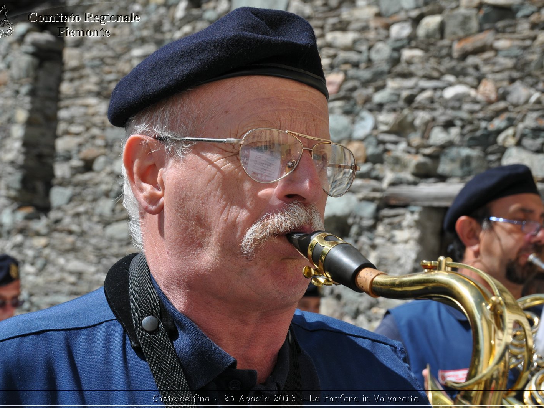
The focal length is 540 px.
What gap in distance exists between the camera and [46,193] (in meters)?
7.33

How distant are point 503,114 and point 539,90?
32cm

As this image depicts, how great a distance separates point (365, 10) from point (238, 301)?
4289mm

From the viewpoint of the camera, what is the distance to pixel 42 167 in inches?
289

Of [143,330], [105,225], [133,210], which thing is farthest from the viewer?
[105,225]

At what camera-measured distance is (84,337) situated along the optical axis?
56.1 inches

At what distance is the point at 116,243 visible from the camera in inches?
254

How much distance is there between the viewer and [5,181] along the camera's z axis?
7265 millimetres

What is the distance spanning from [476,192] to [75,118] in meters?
5.45

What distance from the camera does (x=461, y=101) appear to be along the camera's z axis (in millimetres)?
4538

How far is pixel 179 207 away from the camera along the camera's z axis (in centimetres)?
151

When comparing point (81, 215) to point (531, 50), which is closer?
point (531, 50)

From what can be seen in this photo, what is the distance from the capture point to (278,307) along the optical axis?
1509 mm

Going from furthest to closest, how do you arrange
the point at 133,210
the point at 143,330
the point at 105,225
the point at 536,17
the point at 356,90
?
the point at 105,225
the point at 356,90
the point at 536,17
the point at 133,210
the point at 143,330

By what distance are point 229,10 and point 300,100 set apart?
4687mm

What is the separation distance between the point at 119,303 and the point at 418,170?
3.66 meters

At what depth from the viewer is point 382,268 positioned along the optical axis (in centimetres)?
469

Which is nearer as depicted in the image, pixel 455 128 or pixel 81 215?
pixel 455 128

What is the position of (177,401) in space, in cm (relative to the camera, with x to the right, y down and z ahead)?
(-24, 49, 137)

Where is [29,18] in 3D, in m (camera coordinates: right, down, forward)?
(-3.24, -2.47, 7.36)

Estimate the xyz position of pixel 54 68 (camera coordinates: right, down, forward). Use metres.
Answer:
(-2.96, -1.85, 7.50)

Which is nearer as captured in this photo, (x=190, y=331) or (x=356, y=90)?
(x=190, y=331)

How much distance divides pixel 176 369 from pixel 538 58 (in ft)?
13.2
